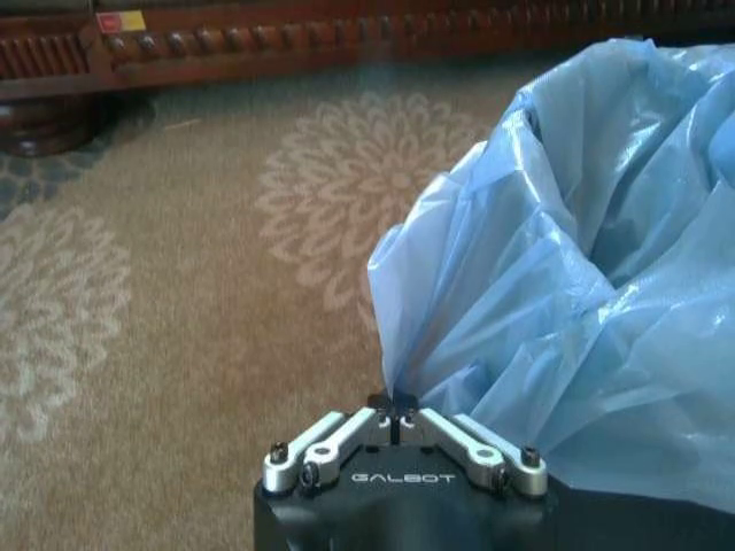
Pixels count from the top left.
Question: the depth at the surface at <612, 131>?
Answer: Approximately 232 mm.

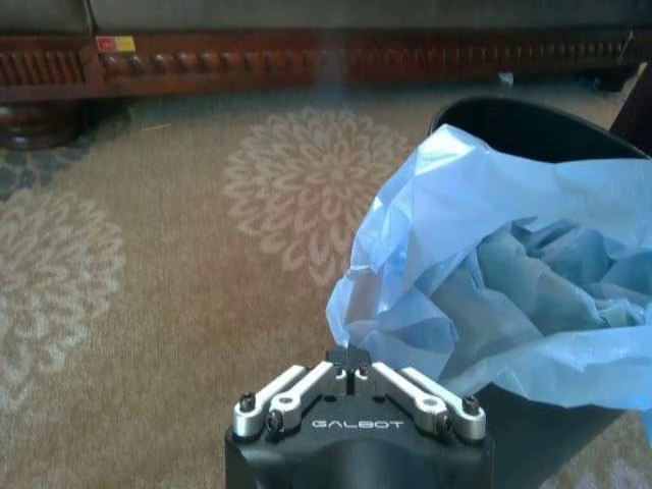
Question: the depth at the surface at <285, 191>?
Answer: Approximately 637 mm.

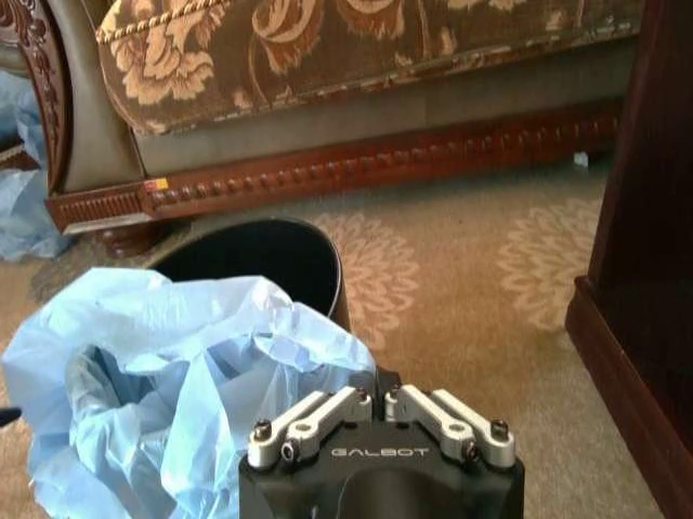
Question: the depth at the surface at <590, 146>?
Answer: Approximately 775 mm.

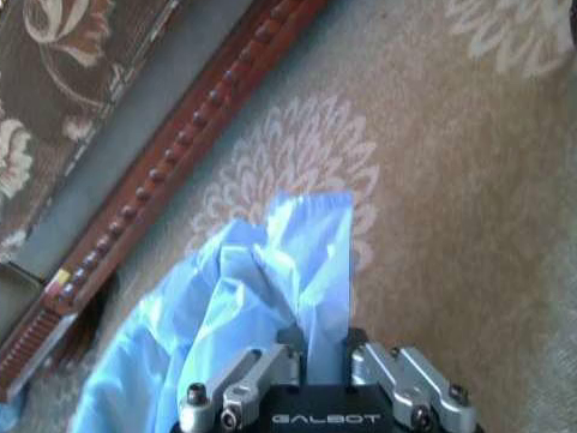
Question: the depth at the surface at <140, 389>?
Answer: Approximately 278 mm.

